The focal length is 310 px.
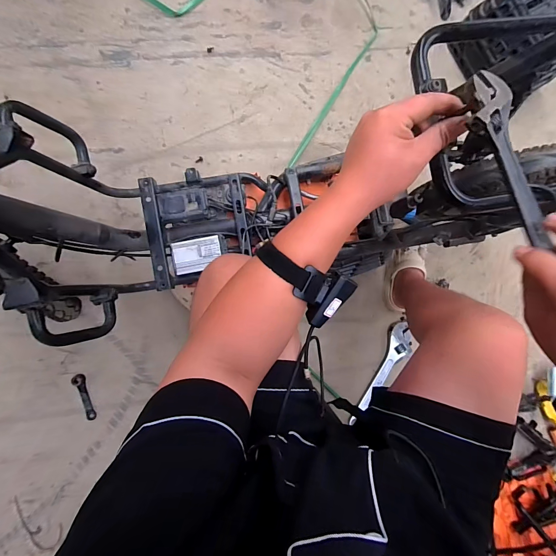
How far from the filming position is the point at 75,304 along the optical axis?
0.663 meters

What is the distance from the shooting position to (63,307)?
24.69 inches

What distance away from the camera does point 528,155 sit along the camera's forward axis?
612mm

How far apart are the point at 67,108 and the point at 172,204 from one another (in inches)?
22.92

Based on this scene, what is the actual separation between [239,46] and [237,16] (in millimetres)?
104

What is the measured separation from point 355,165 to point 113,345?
814 mm

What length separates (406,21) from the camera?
3.560 feet

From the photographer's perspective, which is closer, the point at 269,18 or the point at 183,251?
the point at 183,251

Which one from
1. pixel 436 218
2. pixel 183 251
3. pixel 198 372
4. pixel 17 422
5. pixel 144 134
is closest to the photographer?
pixel 198 372

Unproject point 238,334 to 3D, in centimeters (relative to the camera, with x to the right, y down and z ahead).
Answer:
(-4.0, 5.8, 32.5)

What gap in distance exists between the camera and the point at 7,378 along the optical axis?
78.0 centimetres

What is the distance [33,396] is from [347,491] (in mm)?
839

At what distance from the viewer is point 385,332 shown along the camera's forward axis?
97.9 cm

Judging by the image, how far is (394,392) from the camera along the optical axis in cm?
55.2

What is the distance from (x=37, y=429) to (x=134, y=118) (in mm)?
877

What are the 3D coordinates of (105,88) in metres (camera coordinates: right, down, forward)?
(-0.504, -0.553, 0.920)

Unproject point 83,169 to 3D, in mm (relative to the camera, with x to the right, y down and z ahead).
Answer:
(-341, -191, 552)

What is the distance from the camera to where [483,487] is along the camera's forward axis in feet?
1.465

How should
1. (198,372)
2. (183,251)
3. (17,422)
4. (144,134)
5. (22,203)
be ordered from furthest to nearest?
(144,134)
(17,422)
(183,251)
(22,203)
(198,372)

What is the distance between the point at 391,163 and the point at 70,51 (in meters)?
1.092

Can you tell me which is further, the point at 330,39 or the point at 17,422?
the point at 330,39

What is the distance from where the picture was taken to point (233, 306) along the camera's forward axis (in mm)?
322

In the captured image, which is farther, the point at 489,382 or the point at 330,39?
the point at 330,39
